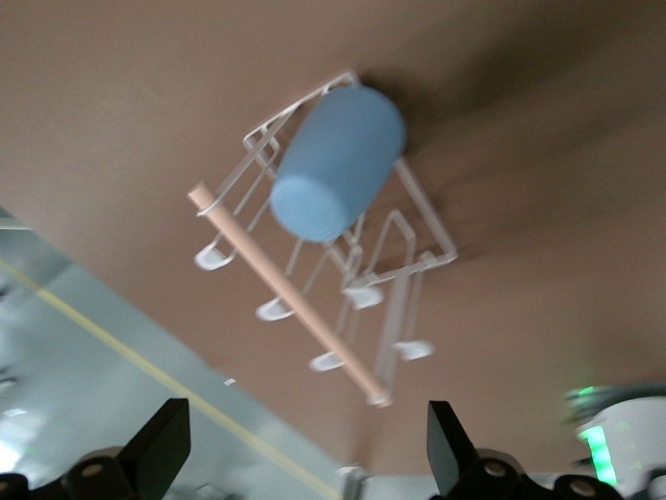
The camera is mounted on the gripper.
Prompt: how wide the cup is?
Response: 7.2 cm

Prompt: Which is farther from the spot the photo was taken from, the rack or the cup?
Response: the rack

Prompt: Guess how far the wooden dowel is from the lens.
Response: 29.5 cm

